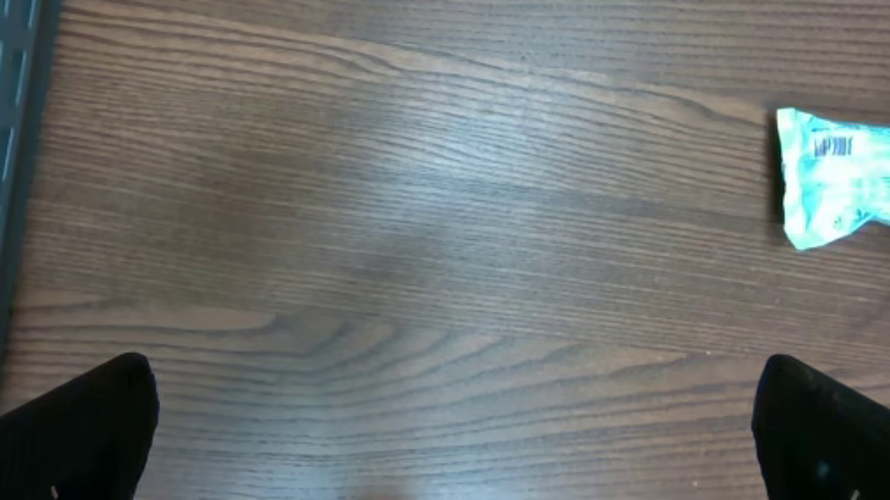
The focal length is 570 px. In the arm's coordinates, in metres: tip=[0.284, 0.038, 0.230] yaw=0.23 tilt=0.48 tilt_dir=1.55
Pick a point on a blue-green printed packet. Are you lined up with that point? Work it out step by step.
Blue-green printed packet: pixel (848, 190)
Spot straight below the gripper: (391, 246)
Offset right in the picture ≈ 0.282 m
Offset up in the picture ≈ 0.035 m
Picture right, in the arm's axes = (cos(yaw), sin(yaw)) = (cos(0.23), sin(0.23)) = (0.974, 0.228)
Picture up, in the arm's axes = (-sin(yaw), cos(yaw)) = (-0.228, 0.974)
Move = offset right · picture right + offset up · picture up = 0.282 · (0.974, 0.228) + 0.035 · (-0.228, 0.974) = (0.267, 0.098) m
Target = tip + move = (0.284, 0.038) + (0.267, 0.098) = (0.551, 0.136) m
Distance to move = √(0.267² + 0.098²) = 0.284 m
Lined up (within 0.02 m)? 0.284 ≥ 0.02, so no
